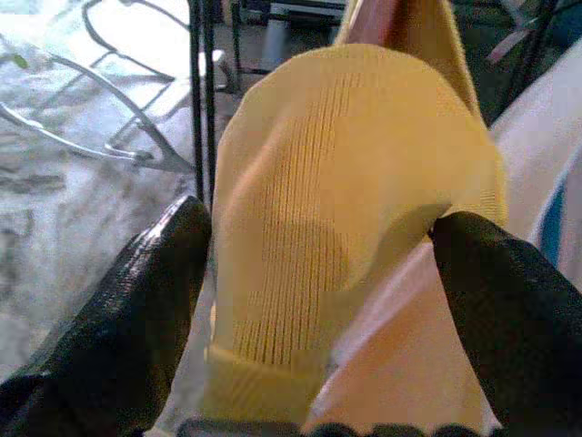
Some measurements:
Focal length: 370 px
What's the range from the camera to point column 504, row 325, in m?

0.070 m

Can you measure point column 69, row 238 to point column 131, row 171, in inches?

9.4 in

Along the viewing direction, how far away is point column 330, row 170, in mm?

80 mm

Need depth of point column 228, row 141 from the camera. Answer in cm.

9.8 cm

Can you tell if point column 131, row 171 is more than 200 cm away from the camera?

No

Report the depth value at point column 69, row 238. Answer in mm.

874 mm

